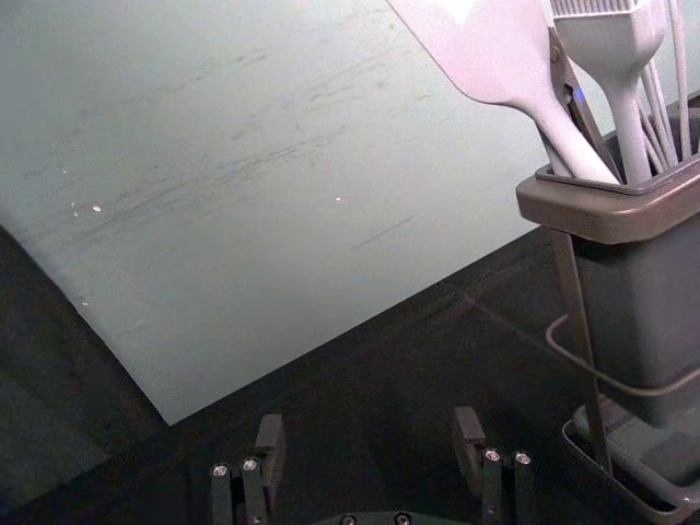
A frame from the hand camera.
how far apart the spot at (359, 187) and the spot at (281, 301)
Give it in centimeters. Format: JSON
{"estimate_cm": 22.8}
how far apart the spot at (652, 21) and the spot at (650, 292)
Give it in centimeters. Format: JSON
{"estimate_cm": 9.1}
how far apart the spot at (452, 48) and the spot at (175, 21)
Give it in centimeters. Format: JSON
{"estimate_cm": 54.1}
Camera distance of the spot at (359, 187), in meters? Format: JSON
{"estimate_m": 0.704}
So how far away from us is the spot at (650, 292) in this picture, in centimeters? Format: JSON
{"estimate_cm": 15.7}
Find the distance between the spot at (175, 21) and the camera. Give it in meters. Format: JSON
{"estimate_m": 0.555}
